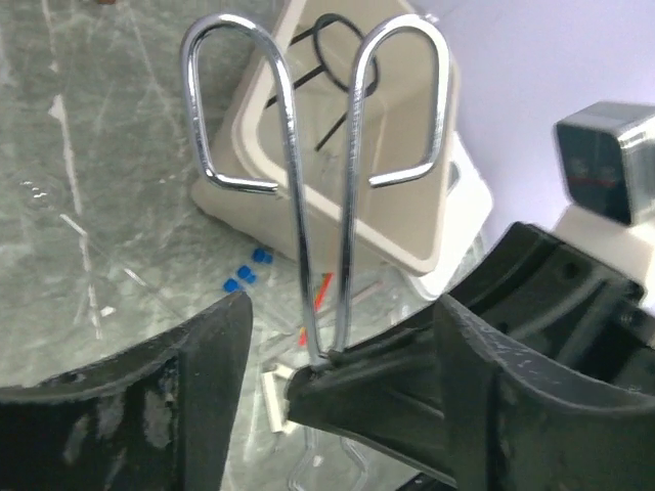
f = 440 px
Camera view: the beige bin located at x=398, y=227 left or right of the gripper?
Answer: Right
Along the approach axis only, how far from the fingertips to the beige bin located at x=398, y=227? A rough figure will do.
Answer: Approximately 9 inches
